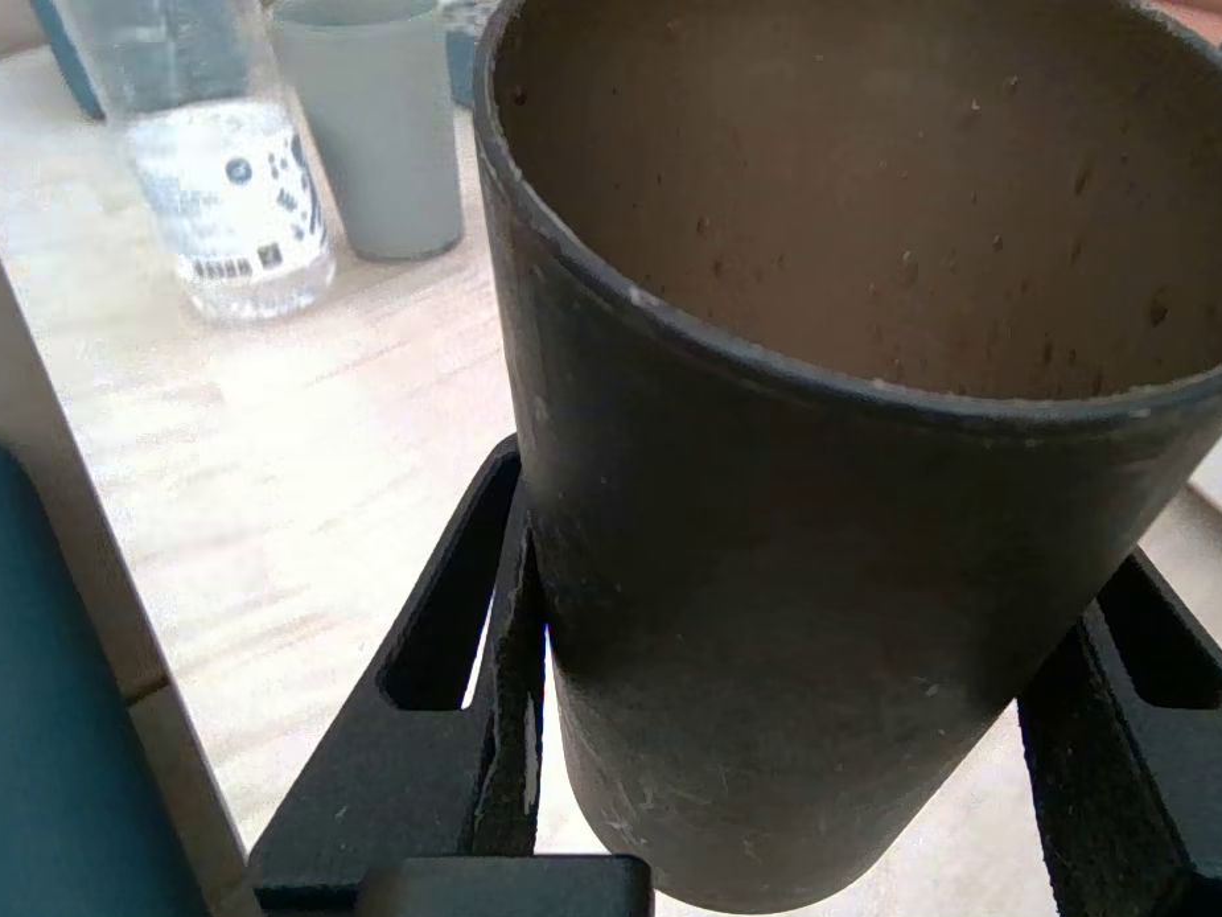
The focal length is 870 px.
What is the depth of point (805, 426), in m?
0.072
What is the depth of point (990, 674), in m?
0.107
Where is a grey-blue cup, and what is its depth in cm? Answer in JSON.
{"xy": [375, 126], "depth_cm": 40.8}
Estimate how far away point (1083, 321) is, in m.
0.129
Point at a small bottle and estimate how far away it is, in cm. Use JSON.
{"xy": [217, 185], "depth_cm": 37.4}
